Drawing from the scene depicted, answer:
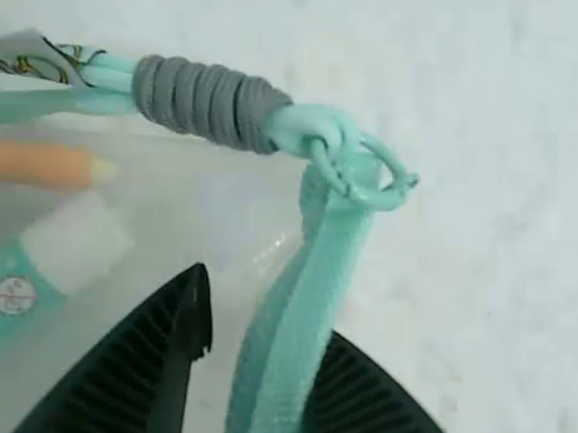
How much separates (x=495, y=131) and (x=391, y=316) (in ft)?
0.20

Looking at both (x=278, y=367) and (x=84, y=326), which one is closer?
(x=278, y=367)

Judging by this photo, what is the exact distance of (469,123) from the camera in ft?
0.55

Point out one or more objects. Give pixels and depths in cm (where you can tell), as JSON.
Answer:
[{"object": "glue stick", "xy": [18, 289]}, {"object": "pouch", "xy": [277, 369], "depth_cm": 10.4}]

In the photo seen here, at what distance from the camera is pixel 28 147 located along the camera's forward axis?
156 millimetres

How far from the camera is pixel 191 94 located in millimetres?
127

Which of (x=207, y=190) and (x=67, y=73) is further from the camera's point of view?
(x=207, y=190)

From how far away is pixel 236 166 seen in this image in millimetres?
165

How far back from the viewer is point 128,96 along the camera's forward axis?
134 millimetres

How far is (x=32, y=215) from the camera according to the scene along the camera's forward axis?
0.16 m

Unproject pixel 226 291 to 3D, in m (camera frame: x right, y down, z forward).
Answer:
(-0.018, 0.022, 0.161)

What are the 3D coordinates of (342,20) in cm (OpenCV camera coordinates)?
(1.6, -5.8, 17.1)

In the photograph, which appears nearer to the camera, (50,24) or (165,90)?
(165,90)

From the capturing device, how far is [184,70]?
129 mm

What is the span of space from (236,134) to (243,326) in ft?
0.20

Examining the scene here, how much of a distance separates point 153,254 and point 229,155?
0.119 ft

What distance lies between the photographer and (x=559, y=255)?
0.534ft

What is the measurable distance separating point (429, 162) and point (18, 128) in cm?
12.0
